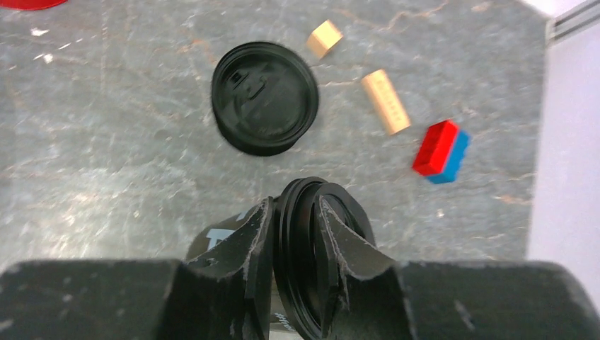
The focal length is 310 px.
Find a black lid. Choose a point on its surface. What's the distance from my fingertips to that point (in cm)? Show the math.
Where the fingertips would meet: pixel (295, 205), depth: about 15.0 cm
Black lid: pixel (265, 90), depth: about 27.1 cm
Ahead = object depth - fingertip depth = 27.1 - 15.0 = 12.1 cm
Right of the fingertips: about -2.7 cm
Down from the fingertips: about -8.8 cm
Straight-line distance = sqrt(ahead^2 + right^2 + down^2) = sqrt(12.1^2 + (-2.7)^2 + (-8.8)^2) = 15.2 cm
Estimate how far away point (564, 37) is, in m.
0.499
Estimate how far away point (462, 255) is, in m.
0.373
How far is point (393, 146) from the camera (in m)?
0.365
